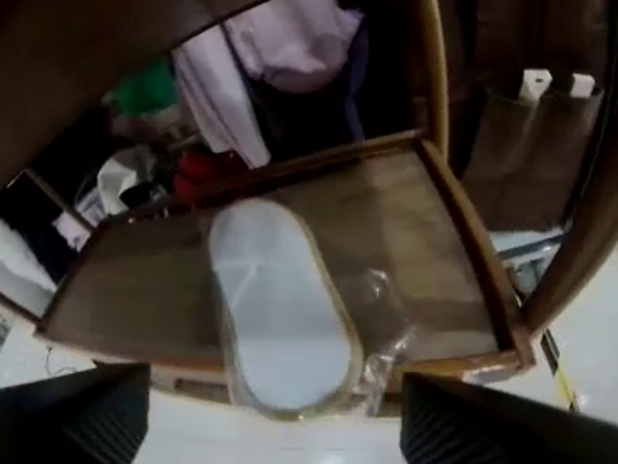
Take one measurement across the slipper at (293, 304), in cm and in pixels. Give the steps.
Real span ≈ 9.7 cm
Endpoints: (219, 317), (340, 296)
Span in pixels = √((340 - 219)² + (317 - 296)²) = 123 px
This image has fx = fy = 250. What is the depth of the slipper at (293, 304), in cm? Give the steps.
Distance from the camera = focal length · real span / span in pixels = 250 · 9.7 / 123 = 19.7 cm
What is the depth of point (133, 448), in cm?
6.3
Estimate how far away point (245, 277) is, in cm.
21.8
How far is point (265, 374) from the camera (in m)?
0.15
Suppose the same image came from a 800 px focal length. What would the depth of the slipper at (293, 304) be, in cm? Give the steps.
Distance from the camera = focal length · real span / span in pixels = 800 · 9.7 / 123 = 63.1 cm
